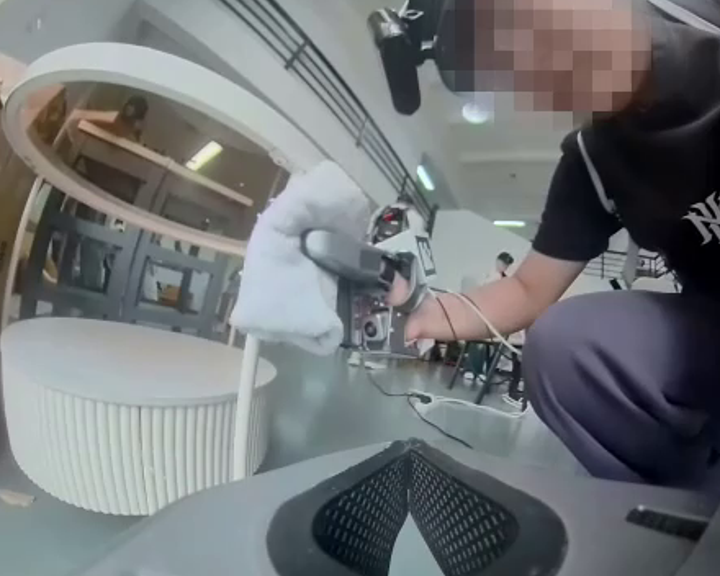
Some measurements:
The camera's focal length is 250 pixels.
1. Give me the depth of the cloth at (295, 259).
The cloth at (295, 259) lies at roughly 19.1 centimetres from the camera.
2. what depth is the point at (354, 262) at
The camera sees the point at (354, 262) at a depth of 22.2 centimetres.
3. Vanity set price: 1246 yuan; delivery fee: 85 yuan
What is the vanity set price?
1246 yuan
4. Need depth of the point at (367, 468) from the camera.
Seen from the camera, the point at (367, 468) lies at a depth of 7.5 centimetres.
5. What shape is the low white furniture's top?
Its top is round.
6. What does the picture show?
In a large indoor space, a person in a black T-shirt with a blurred face holds a gripper device grasping a white cloth, next to a mirror and a ribbed white cabinet.
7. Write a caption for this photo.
A crouching person uses a hand-held gripper to hold a white towel beside a round mirror.
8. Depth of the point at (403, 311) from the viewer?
Looking through the camera, the point at (403, 311) is about 28.3 centimetres away.
